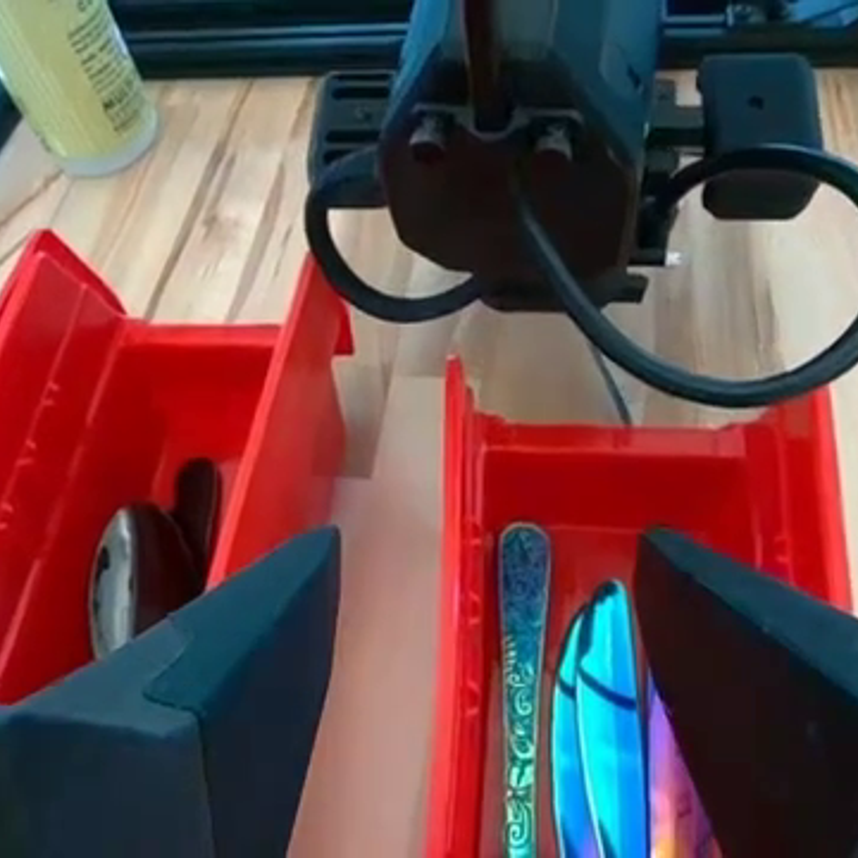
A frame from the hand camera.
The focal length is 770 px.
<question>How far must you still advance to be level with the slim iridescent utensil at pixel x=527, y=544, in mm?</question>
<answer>The axial distance from the jaws to the slim iridescent utensil at pixel x=527, y=544 is 161 millimeters.</answer>
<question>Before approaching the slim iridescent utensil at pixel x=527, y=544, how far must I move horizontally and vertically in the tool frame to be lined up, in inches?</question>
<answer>Aligning the claw with the slim iridescent utensil at pixel x=527, y=544 in the gripper's own frame takes 1.2 inches to the right and 3.2 inches down.</answer>
